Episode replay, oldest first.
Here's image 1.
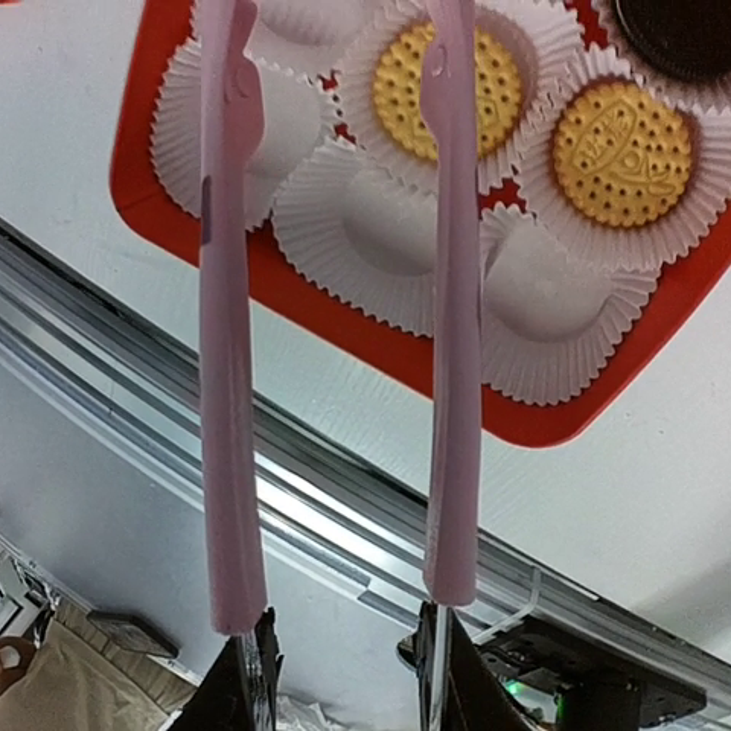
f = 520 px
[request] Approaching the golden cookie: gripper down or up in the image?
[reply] up
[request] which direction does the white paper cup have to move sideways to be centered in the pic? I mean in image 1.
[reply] left
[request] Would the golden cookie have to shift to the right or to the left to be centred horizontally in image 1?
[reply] left
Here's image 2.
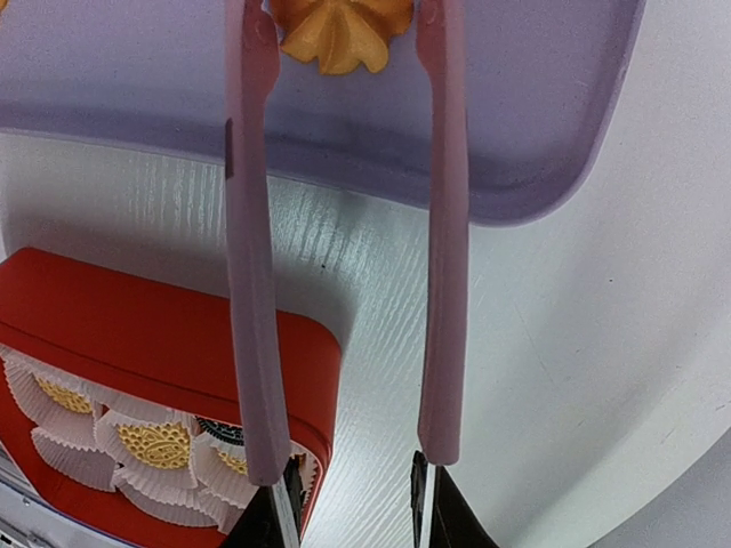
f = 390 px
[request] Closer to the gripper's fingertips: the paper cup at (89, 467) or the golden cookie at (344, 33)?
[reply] the golden cookie
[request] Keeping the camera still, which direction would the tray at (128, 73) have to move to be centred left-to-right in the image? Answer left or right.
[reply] right
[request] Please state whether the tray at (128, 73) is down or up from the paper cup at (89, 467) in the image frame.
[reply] up
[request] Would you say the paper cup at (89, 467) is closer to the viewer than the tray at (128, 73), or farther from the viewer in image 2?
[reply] farther
